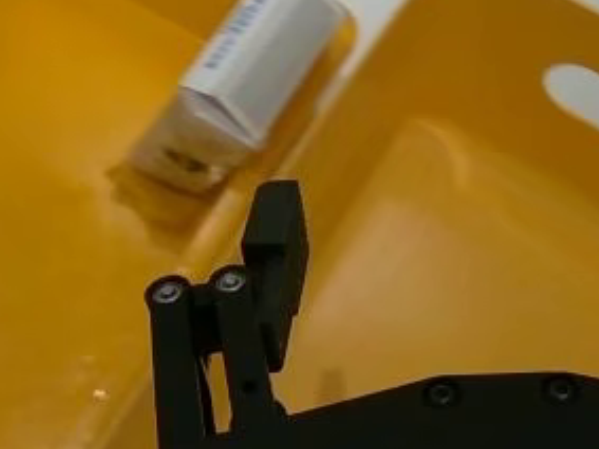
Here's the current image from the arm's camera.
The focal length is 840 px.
<question>Find the distance between the point at <373, 363> and the camera. Measure in cm. Answer in a sentence.</question>
<answer>The point at <373, 363> sits about 35.0 centimeters away.</answer>
<question>How far would I have to move to get from the point at <83, 204> to the point at <566, 145> in a straight line (cm)? Tell me briefly.</question>
<answer>Around 20.5 centimeters.</answer>
<question>Please verify whether the lens is less than 16 centimeters from the point at <96, 130>. (Y/N)</question>
<answer>N.</answer>
